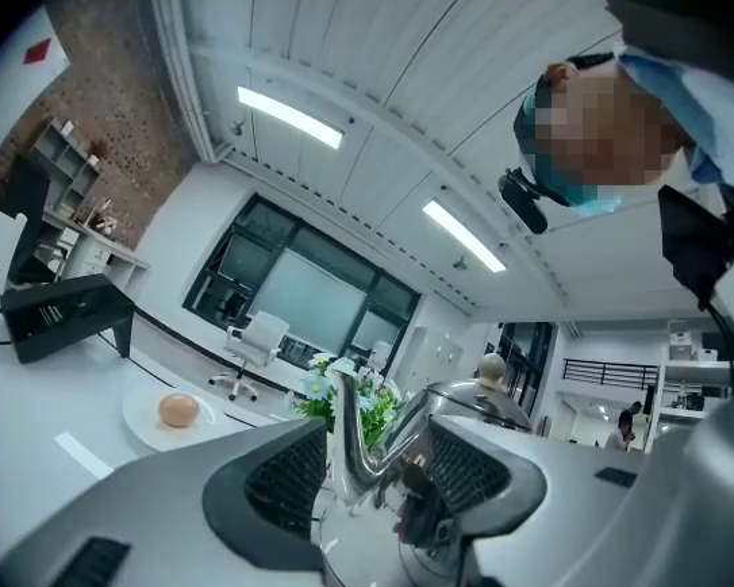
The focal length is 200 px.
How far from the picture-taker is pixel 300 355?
3.128 m

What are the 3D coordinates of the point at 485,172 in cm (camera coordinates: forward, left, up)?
(161.1, -108.2, 116.0)

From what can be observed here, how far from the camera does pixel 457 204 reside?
2125 millimetres

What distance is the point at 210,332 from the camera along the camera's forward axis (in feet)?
8.549

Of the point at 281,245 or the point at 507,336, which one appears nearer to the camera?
the point at 281,245

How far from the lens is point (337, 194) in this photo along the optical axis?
2960 millimetres

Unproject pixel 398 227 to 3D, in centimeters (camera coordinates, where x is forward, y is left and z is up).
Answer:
(305.5, -46.6, 101.0)

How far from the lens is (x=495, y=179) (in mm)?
1609

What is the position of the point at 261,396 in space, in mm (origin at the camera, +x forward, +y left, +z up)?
(2170, 1315, -1238)

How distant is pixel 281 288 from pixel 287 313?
40.5 cm

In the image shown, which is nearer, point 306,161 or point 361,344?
point 306,161

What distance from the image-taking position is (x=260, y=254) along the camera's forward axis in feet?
10.472

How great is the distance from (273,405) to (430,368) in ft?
7.693

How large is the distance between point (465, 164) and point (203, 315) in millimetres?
3859

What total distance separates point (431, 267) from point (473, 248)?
1521 millimetres

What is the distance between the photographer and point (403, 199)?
97.66 inches

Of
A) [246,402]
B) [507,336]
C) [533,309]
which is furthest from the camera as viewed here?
[507,336]

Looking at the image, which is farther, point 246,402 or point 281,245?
point 281,245

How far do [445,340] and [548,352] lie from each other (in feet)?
17.906

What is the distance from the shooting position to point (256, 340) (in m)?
2.153

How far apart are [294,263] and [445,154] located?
267.3cm

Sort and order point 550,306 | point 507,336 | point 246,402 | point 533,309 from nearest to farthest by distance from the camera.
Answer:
point 246,402 → point 550,306 → point 533,309 → point 507,336

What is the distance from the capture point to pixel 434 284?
147.24 inches
